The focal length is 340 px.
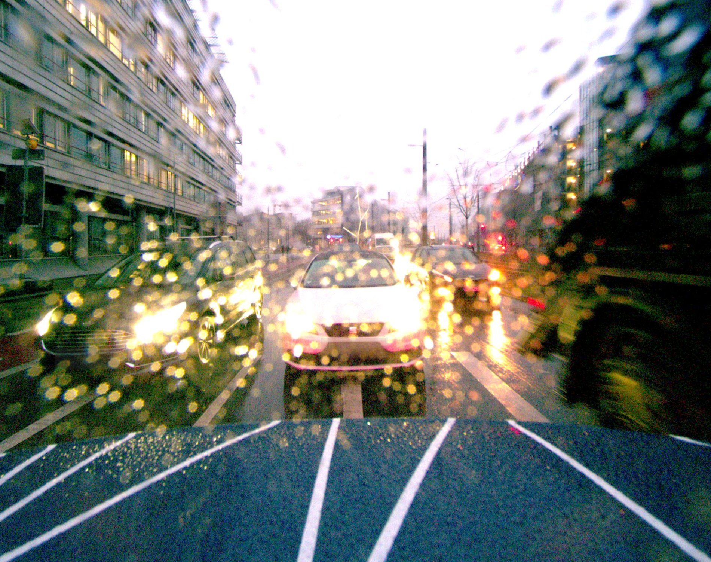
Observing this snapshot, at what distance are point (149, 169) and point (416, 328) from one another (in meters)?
24.3

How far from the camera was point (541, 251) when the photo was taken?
9.73ft

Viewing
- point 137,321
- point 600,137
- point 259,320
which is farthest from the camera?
point 259,320

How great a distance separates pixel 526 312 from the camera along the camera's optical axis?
132 inches

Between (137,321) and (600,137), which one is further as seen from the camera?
(137,321)

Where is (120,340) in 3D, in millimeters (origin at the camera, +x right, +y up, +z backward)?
(-2461, -614, -3486)

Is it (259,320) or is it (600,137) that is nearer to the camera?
(600,137)

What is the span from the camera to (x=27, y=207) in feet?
32.9

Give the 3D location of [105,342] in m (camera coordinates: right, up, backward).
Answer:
(-2.62, -0.63, -3.48)

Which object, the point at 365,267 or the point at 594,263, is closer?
the point at 594,263

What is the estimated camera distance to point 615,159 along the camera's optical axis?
2194 millimetres

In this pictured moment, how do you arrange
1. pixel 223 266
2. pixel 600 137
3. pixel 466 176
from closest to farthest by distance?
pixel 600 137 < pixel 223 266 < pixel 466 176

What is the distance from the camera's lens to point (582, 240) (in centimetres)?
250

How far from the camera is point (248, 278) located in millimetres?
6729

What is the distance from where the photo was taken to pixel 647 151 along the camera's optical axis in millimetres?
1967

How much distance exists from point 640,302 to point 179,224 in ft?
101

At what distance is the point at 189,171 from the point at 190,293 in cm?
2852

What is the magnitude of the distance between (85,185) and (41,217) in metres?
6.54

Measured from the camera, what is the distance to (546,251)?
2.91 m

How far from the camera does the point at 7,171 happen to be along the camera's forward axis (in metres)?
11.3

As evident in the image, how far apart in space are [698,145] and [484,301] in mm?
6867

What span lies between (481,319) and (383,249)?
17465mm

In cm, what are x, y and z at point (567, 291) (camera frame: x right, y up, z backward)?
(160, -7, -272)
